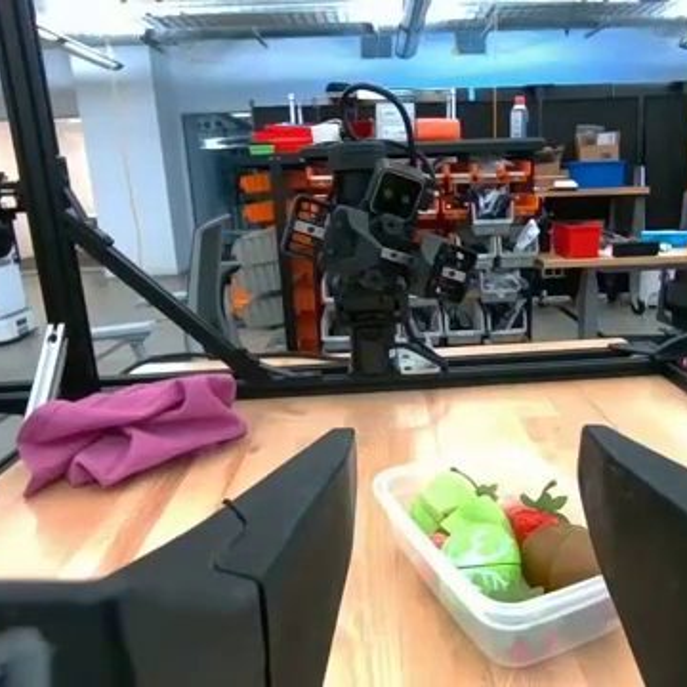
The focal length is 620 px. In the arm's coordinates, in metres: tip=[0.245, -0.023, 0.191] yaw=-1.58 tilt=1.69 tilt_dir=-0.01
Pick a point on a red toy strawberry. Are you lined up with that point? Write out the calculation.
Red toy strawberry: at (539, 514)
Going straight down, the gripper lands: below the image
Error right in the image ≈ 0.069 m
Error up in the image ≈ 0.269 m
Image right, in the arm's axes = (cos(yaw), sin(yaw)) = (cos(-1.58), sin(-1.58)) = (-0.009, -1.000)
Image up, in the arm's axes = (-sin(yaw), cos(yaw)) = (1.000, -0.009)
Move = error right · image right + error up · image up = 0.069 · (-0.009, -1.000) + 0.269 · (1.000, -0.009) = (0.268, -0.071) m
Goal = tip + move = (0.245, -0.023) + (0.268, -0.071) = (0.513, -0.094) m
Length of the move = √(0.268² + (-0.071)²) = 0.277 m
Lined up (within 0.02 m)? 0.277 ≥ 0.02, so no
